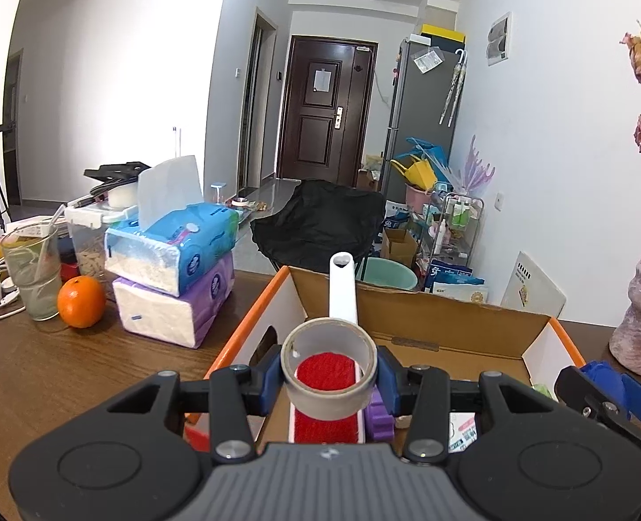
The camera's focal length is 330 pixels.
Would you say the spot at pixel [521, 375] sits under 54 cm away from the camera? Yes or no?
yes
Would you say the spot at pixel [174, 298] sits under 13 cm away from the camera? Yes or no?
no
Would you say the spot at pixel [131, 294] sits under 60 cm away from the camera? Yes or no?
yes
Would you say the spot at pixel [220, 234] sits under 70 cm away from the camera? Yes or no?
yes
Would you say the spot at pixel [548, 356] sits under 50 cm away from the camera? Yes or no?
yes
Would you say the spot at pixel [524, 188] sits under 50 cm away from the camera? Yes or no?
no
